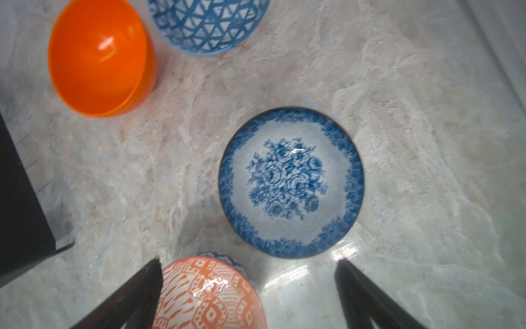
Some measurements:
fingertips to the blue floral bowl at (291, 173), forward component along the approach axis only (cm)? Leave out the unit. Answer: 11.1
fingertips to the plain orange bowl at (101, 51), forward component along the approach axis only (cm)? Leave out the unit. Answer: 17.6
fingertips to the patterned bowl at (209, 297), forward component along the approach axis only (cm)? Leave out the unit. Answer: 6.6
In order to align with the plain orange bowl at (101, 51), should the arm translate left or right? Answer: left
sideways move needed to align with the patterned bowl at (209, 297) (cm)? Leave out the unit. Use signs: + is right. Answer: -4.4
